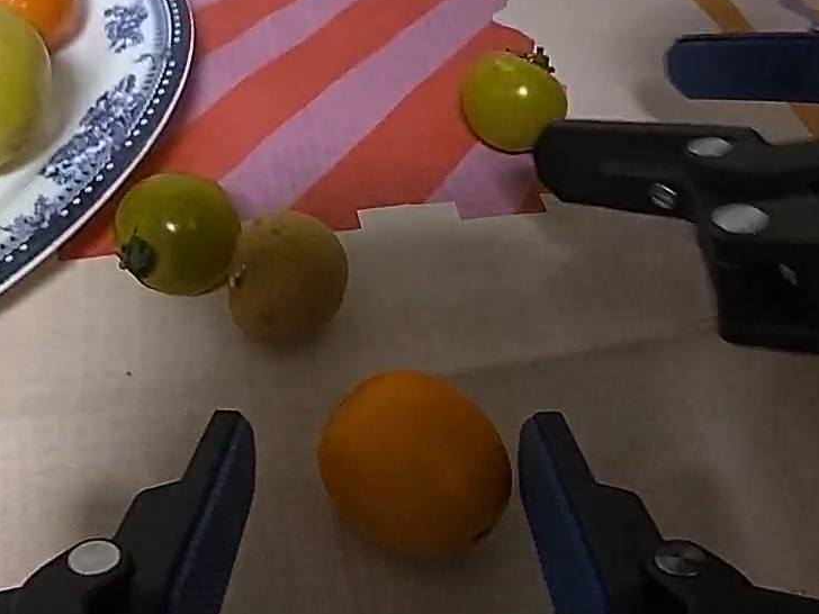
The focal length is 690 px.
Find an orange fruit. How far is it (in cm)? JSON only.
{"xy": [415, 464], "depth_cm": 11.1}
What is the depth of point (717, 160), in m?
0.105
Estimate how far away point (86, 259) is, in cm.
15.9
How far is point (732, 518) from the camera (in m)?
0.131
